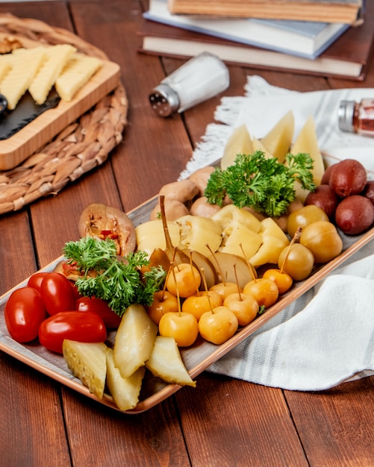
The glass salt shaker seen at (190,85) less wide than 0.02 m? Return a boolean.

false

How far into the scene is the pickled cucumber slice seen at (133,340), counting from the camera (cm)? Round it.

68 cm

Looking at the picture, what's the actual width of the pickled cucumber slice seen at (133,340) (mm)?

25 mm

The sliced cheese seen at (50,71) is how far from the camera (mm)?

906 mm

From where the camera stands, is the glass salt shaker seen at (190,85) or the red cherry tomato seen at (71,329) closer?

the red cherry tomato

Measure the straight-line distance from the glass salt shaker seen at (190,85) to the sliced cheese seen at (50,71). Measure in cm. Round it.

13 cm

